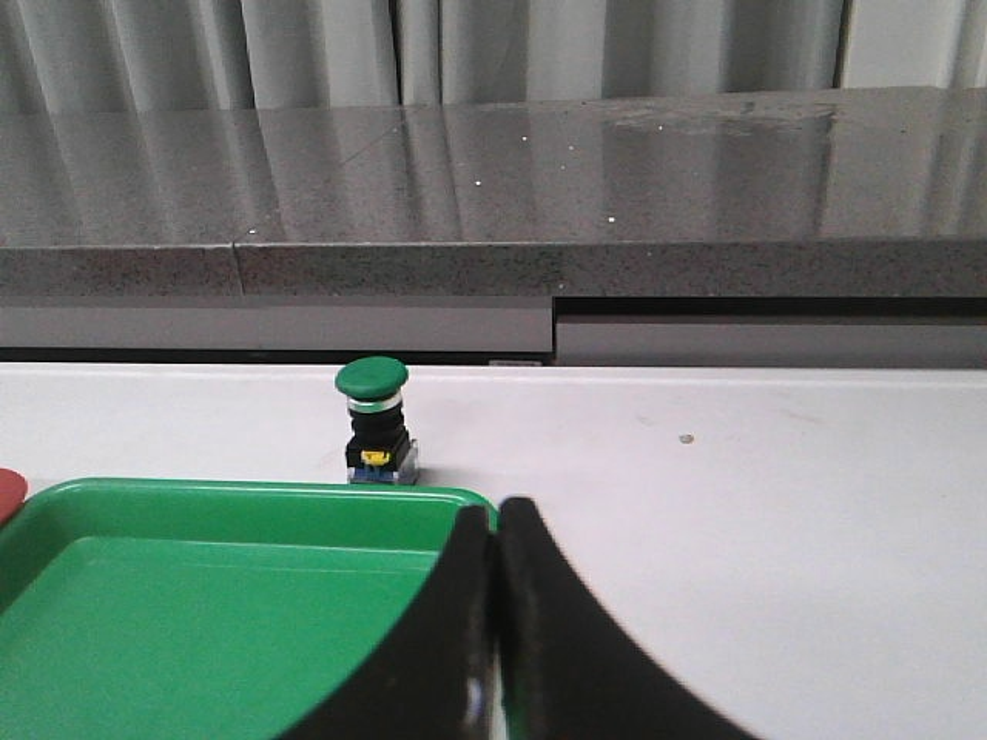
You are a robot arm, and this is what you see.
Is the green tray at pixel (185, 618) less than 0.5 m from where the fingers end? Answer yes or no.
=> yes
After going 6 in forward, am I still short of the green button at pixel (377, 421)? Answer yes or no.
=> yes
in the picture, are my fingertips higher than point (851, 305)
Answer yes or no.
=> no
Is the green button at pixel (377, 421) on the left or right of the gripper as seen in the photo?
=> left
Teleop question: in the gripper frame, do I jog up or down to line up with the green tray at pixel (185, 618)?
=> down
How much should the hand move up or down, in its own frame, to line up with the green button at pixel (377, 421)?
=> down by 0.103 m
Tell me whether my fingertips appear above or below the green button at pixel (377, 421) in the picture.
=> below
